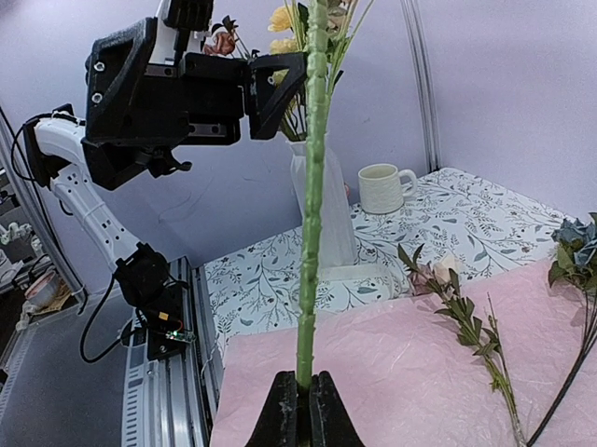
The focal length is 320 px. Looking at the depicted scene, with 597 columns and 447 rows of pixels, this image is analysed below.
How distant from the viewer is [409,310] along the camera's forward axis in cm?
42.1

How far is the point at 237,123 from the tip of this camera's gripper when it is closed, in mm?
203

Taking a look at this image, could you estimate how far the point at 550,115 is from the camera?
0.457m

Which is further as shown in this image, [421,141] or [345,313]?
[421,141]

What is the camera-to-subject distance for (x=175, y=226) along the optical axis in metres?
0.704

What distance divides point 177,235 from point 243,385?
43.4 centimetres

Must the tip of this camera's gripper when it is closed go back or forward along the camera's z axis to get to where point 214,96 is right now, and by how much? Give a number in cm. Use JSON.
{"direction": "forward", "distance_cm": 13.0}

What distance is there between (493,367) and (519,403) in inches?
2.21

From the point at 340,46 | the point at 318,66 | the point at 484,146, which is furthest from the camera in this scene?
the point at 484,146

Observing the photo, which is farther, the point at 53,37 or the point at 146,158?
the point at 53,37

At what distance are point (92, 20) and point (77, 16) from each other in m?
0.038

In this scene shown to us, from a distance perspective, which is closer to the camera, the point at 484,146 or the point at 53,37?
the point at 53,37

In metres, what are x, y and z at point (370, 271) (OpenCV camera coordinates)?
(0.119, 0.084, 0.523)

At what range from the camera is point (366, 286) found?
1.654 ft

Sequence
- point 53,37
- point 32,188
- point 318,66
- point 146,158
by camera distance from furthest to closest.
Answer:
point 32,188
point 53,37
point 146,158
point 318,66

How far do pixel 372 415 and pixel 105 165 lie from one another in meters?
0.396

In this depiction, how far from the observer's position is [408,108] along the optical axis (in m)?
0.787

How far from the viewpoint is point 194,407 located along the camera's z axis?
1.190ft

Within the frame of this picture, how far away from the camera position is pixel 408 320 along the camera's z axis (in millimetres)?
403

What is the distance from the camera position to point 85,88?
509 mm

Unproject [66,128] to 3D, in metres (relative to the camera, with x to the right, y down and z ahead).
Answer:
(-0.319, -0.127, 0.340)

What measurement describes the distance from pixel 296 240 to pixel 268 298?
0.178 metres

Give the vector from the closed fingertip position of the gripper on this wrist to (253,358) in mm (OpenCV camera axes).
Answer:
(-68, 145, 330)

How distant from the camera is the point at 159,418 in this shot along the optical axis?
34.9cm

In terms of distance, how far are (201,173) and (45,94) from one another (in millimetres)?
406

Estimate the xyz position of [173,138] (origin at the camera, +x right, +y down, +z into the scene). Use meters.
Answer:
(-0.084, -0.055, 0.194)

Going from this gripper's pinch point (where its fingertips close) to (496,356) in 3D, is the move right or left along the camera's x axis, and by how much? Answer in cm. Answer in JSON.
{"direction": "right", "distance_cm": 24.1}
